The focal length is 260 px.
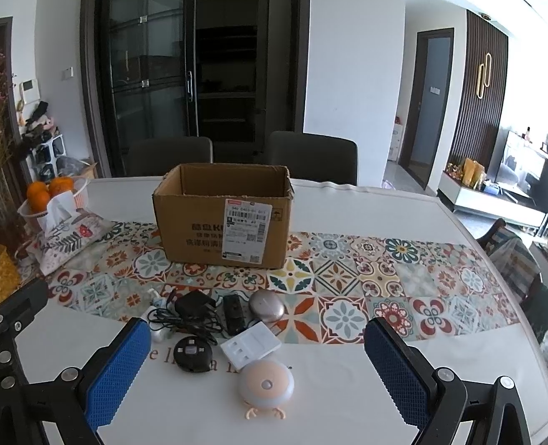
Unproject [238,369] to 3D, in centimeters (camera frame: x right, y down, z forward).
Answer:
(-4.4, 19.1, 29.6)

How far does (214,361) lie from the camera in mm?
317

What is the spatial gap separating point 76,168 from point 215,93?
186.2 cm

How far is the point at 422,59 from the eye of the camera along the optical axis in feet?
8.749

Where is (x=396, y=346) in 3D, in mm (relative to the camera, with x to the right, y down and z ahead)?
(47, 45, 81)

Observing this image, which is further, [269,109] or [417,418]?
[269,109]

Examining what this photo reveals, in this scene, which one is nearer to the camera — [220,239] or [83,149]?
[220,239]

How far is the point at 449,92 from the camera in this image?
2108 millimetres

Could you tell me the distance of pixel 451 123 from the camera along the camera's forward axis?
2164 millimetres

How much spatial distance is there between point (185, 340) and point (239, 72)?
296.0cm

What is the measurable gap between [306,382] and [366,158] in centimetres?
160.4

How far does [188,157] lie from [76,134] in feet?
4.800

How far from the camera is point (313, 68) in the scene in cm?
132.6

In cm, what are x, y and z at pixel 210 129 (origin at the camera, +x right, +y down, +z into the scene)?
(-77.5, -118.7, 302.6)

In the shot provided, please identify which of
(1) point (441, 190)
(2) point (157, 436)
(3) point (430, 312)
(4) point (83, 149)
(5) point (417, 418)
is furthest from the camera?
(1) point (441, 190)

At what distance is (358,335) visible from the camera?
366 mm

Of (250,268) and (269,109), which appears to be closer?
(250,268)

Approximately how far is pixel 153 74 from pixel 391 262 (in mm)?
1789

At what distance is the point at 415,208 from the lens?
0.751 metres

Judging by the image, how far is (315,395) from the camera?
0.928 feet

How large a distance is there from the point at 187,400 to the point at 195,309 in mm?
138

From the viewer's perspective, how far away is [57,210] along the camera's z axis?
436 millimetres

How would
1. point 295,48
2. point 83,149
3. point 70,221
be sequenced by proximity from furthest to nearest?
point 83,149 > point 295,48 > point 70,221
